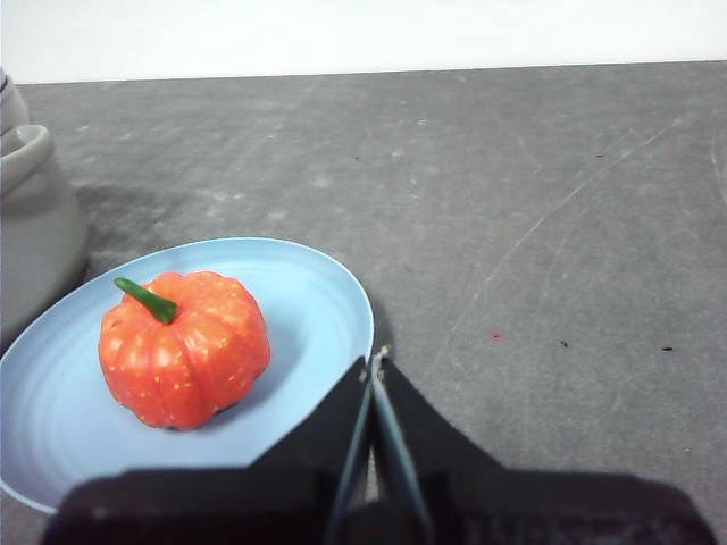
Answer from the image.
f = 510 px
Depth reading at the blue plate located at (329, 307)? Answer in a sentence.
From the lens, the blue plate located at (329, 307) is about 32.0 cm away.
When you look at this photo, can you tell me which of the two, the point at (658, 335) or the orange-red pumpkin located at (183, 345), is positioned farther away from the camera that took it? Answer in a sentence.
Out of the point at (658, 335) and the orange-red pumpkin located at (183, 345), the one further from the camera is the point at (658, 335).
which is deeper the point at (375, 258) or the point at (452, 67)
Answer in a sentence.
Of the point at (375, 258) and the point at (452, 67), the one with the larger depth is the point at (452, 67).
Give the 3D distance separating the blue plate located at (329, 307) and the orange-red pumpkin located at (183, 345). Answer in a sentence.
As the crow flies, the blue plate located at (329, 307) to the orange-red pumpkin located at (183, 345) is 10.5 cm.
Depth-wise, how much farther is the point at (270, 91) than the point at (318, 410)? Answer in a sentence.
The camera's distance to the point at (270, 91) is greater than its distance to the point at (318, 410) by 61.0 cm.
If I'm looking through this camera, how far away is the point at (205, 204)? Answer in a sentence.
In camera coordinates, the point at (205, 204) has a depth of 45.5 cm.
